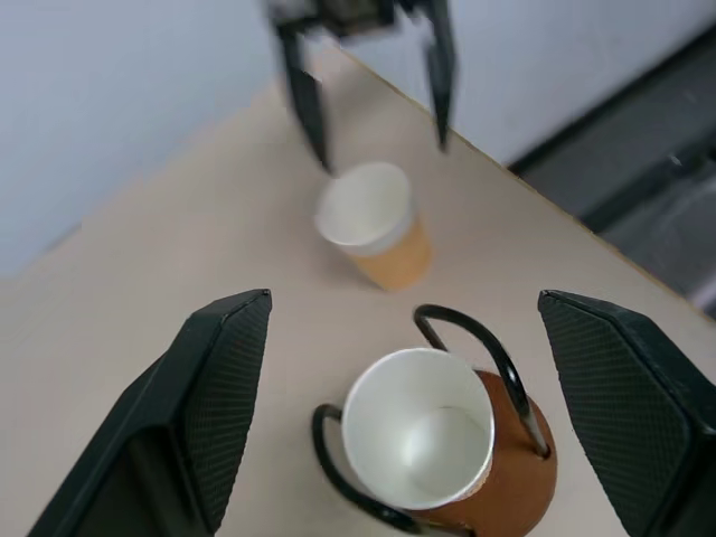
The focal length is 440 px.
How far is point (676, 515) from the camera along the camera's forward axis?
0.06 metres

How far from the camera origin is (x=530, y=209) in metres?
0.34

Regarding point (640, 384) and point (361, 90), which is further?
point (361, 90)

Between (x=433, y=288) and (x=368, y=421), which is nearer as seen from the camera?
(x=368, y=421)

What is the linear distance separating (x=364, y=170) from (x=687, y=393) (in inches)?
10.99

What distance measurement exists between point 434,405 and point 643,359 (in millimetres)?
226

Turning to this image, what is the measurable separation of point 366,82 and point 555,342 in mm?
462

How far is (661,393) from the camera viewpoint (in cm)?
6.3

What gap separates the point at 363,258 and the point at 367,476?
15.1 centimetres

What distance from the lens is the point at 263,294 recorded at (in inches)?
3.93

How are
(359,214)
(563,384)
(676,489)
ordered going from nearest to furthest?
1. (676,489)
2. (563,384)
3. (359,214)

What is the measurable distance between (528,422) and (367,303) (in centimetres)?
17.8

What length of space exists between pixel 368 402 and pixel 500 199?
8.30 inches

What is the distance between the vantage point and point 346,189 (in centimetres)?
32.4

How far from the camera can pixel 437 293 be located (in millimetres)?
338

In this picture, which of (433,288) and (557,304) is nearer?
(557,304)

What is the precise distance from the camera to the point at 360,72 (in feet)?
1.68

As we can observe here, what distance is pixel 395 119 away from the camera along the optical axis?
450 mm

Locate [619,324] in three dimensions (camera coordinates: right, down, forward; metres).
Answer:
(0.044, 0.009, 0.074)

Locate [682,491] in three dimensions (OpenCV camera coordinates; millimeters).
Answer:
(46, 31, 61)

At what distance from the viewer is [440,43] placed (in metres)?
0.21

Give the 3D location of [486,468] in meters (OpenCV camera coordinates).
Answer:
(0.059, 0.093, 0.204)

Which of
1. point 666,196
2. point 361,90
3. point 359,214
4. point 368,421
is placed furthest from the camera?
point 666,196
